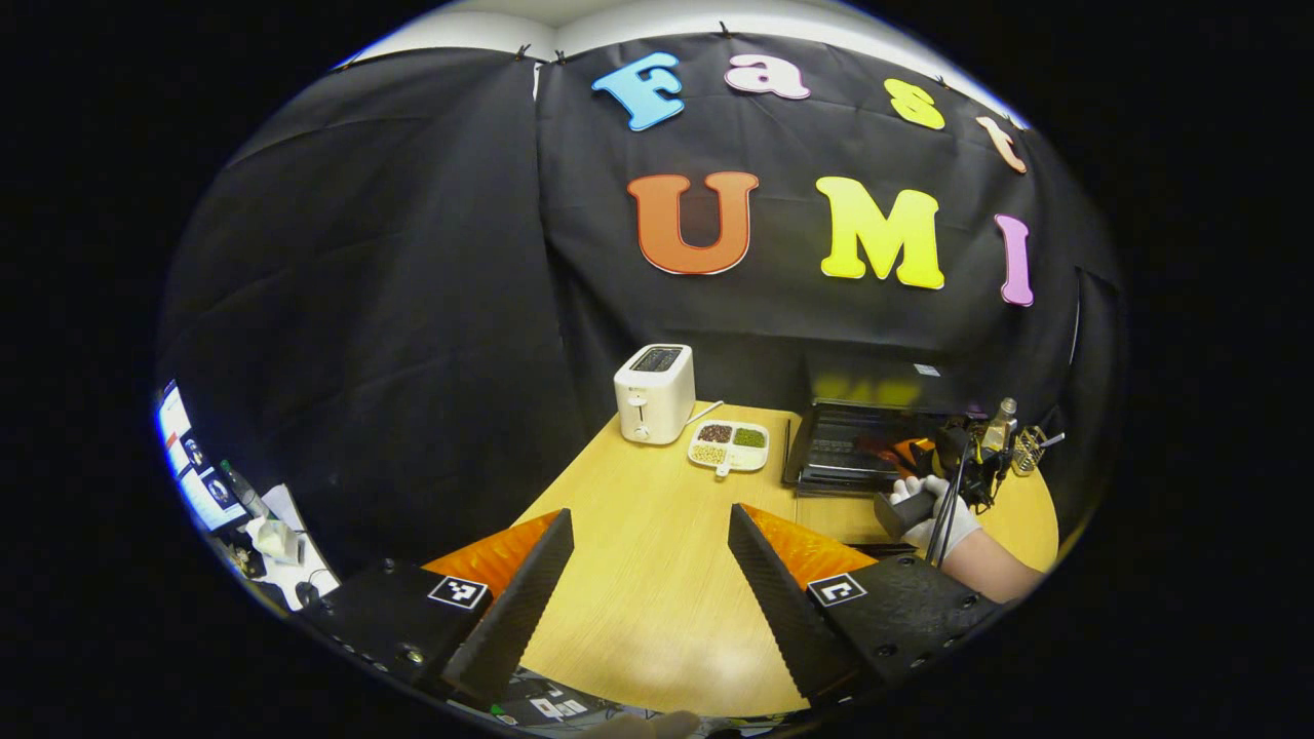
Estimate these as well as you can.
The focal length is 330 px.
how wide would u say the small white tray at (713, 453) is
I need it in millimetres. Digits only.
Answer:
145
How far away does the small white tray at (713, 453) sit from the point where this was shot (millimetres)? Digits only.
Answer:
560
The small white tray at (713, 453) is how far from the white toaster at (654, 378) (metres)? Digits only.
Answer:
0.184
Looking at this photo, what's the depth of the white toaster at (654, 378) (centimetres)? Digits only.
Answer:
57.0
